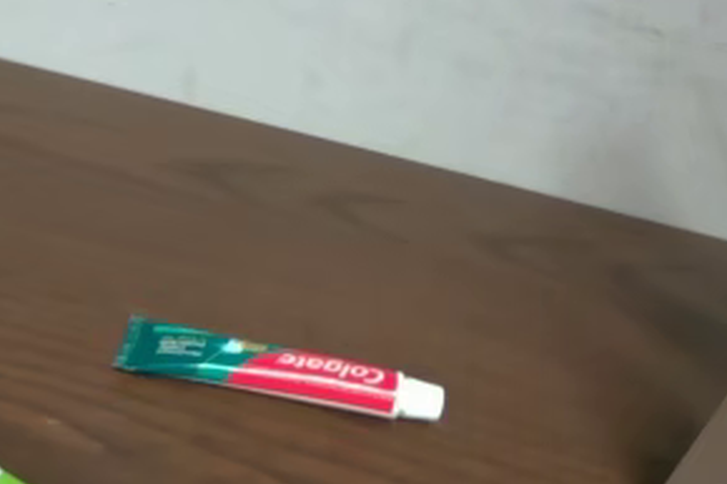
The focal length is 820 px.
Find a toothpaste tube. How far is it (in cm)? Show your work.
Location: (179, 352)
Endpoints: (124, 342), (441, 407)
Size in the image = √((441 − 124)² + (407 − 342)²) = 324 px
Actual size ≈ 14.6 cm
Depth = focal length × actual size / size in the image = 820 × 14.6 / 324 = 37.0 cm
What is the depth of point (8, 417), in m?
0.32
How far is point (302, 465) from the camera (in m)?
0.34
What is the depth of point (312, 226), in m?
0.51
